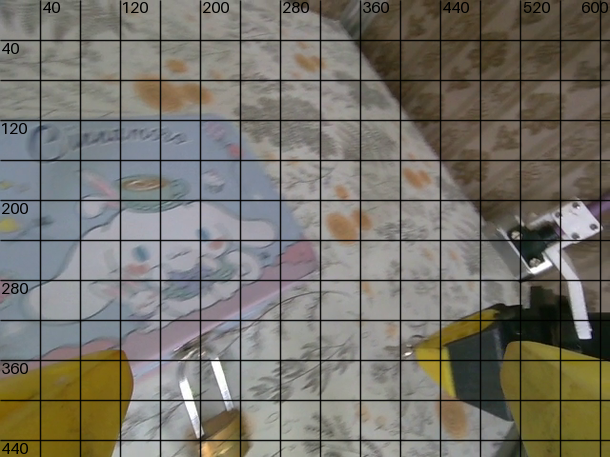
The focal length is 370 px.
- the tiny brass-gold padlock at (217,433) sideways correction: 5.1 cm left
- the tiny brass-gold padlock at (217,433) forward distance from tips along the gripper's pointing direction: 6.0 cm
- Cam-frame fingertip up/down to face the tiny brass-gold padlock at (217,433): down
